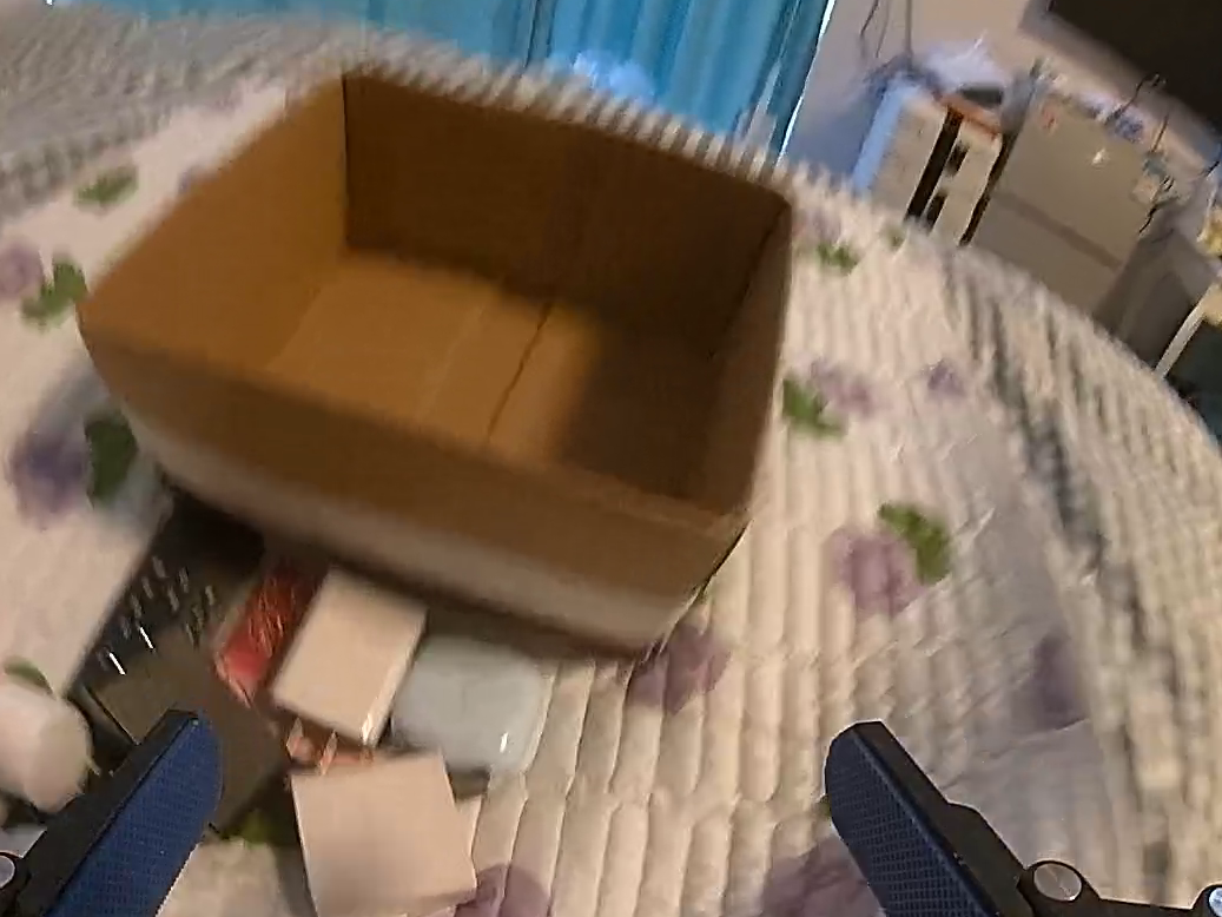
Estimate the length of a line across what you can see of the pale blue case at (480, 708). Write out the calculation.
Real size ≈ 5.0 cm
Edges: (405, 681), (542, 730)
Size in the image = √((542 - 405)² + (730 - 681)²) = 145 px
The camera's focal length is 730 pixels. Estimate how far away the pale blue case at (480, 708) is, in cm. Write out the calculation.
Distance = focal length · real size / size in the image = 730 · 5.0 / 145 = 25.2 cm
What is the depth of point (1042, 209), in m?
1.307
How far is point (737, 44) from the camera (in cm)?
178.2
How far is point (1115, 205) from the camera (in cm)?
120.2
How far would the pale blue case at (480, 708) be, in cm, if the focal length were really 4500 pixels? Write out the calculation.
Distance = focal length · real size / size in the image = 4500 · 5.0 / 145 = 155.2 cm
